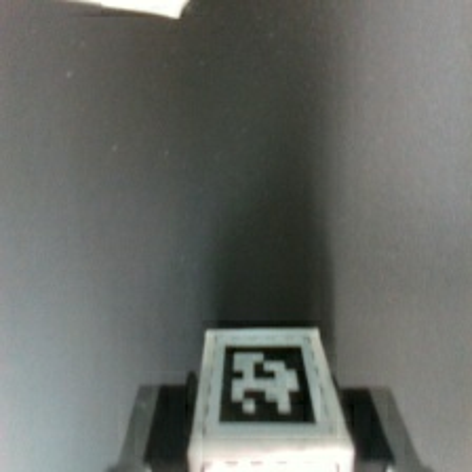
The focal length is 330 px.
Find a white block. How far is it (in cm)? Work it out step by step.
Pixel: (268, 401)
Opposite edges: (197, 400), (338, 400)
Apparent size = 338 - 197 = 141 px
True size ≈ 2.8 cm
Depth = focal length · true size / apparent size = 330 · 2.8 / 141 = 6.6 cm
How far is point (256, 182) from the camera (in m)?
0.085
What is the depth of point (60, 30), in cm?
8.0
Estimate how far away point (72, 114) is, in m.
0.083
